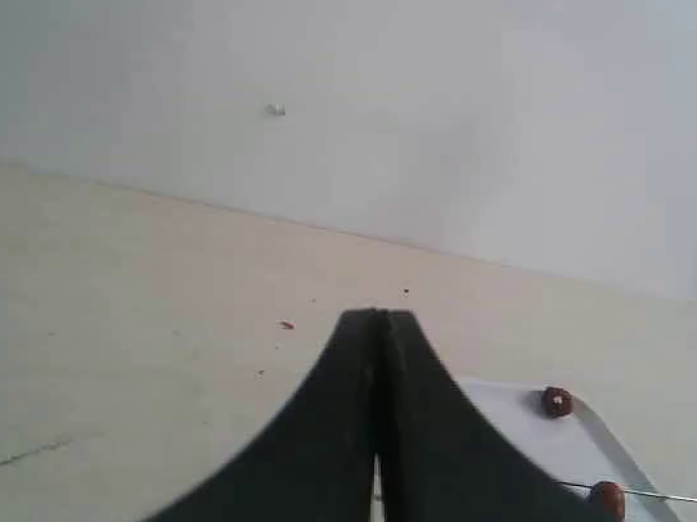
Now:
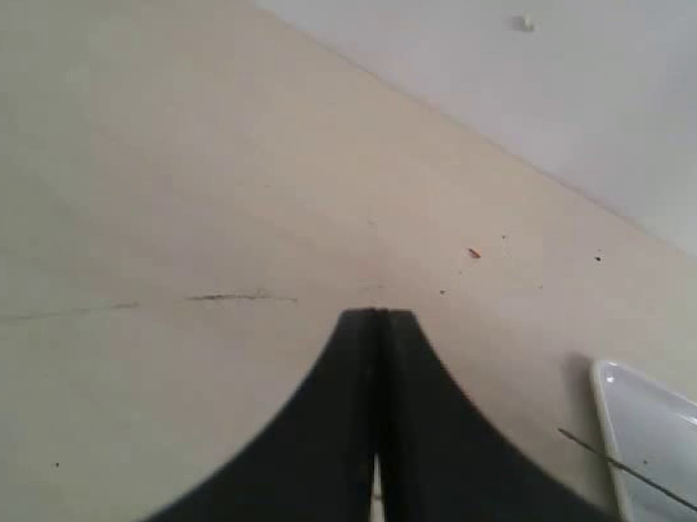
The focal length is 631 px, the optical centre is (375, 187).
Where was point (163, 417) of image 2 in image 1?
out of view
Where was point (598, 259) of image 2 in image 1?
[406, 290]
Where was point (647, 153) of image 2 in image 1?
[416, 188]
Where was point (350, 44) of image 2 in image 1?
[117, 171]
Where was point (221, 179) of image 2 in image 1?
out of view
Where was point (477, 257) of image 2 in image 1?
[291, 328]
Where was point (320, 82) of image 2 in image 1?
[94, 216]
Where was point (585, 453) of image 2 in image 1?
hidden
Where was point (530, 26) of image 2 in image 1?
[281, 111]
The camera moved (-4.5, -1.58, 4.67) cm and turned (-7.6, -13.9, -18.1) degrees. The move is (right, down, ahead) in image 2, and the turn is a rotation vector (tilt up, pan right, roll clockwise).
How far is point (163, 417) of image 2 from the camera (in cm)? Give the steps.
Match in image 1: out of view, so can't triangulate
Estimated depth ≈ 28.1 cm
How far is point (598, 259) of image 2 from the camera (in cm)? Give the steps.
Match in image 1: (406, 290)
Lens distortion: small
With the camera's turn undone = (406, 290) rotated by (7.6, 13.9, 18.1) degrees = (539, 238)
Disparity in x = 539 - 598 = -59 px
Pixels from centre = 539 - 375 = 164 px
Depth = (focal length · move right - pixels from centre · move ahead) / disparity = (631 · (-4.5) - 164 · 4.67) / (-59) = (-2839.5 - 765.88) / (-59) = -3605.38 / (-59) = 61.1 cm
